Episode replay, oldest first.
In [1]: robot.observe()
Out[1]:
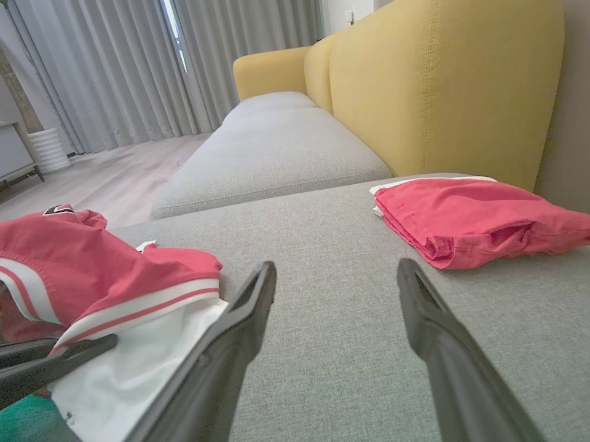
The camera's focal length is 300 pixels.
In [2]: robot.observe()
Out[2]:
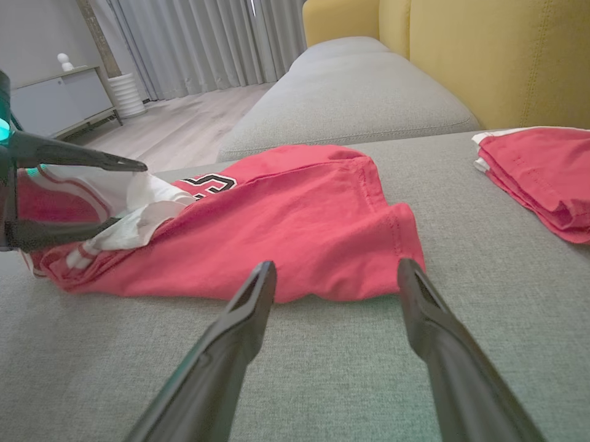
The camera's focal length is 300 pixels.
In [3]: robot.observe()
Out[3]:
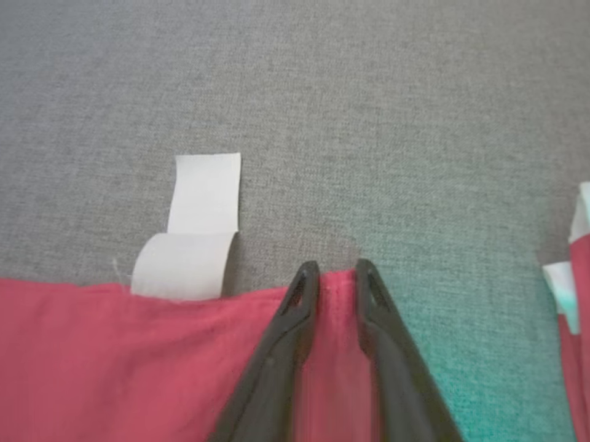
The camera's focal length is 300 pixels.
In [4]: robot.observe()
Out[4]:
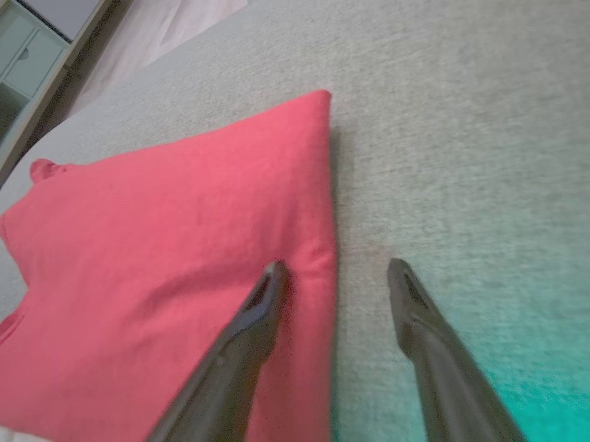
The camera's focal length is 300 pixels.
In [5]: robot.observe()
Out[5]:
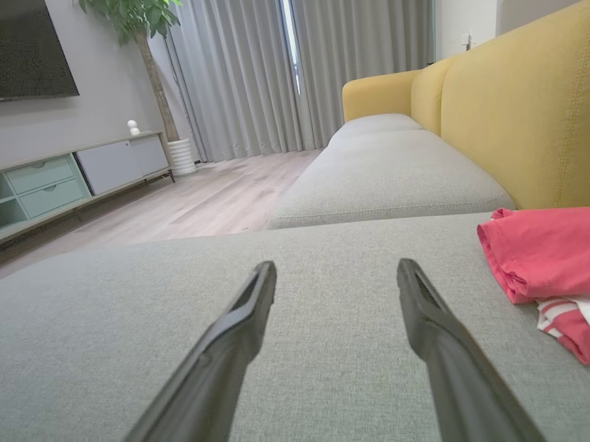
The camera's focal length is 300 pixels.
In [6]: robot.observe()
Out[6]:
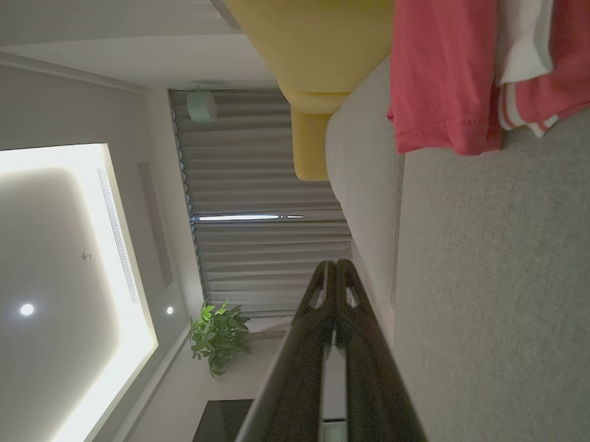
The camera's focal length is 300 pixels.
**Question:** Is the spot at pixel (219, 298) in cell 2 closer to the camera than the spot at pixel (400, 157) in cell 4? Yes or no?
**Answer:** no

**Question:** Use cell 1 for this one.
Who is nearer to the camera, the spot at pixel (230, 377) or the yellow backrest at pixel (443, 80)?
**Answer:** the spot at pixel (230, 377)

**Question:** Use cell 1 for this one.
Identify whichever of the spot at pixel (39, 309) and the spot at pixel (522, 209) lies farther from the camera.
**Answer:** the spot at pixel (522, 209)

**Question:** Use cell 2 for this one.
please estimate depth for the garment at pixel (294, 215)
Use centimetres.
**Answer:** 22.4cm

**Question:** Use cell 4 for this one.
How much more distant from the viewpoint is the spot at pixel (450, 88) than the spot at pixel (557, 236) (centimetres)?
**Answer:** 3.6cm

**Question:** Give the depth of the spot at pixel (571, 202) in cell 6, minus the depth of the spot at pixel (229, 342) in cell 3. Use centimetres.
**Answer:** 2.6cm

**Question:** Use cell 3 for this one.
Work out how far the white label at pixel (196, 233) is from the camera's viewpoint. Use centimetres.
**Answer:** 11.4cm

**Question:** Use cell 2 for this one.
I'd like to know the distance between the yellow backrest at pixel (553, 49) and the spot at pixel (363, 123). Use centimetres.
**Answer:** 31.5cm

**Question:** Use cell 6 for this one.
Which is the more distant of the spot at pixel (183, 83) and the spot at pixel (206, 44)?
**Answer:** the spot at pixel (183, 83)

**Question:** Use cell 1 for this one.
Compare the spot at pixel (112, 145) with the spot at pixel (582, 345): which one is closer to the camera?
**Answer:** the spot at pixel (582, 345)

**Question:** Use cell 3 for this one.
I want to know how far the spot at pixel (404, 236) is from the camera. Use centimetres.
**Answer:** 10.3cm

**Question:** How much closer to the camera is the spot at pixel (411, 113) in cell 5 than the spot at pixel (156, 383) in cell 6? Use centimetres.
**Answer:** 68.7cm

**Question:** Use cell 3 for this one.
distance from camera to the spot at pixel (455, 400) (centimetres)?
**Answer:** 8.3cm

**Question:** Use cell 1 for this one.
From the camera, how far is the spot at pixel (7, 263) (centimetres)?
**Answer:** 21.8cm

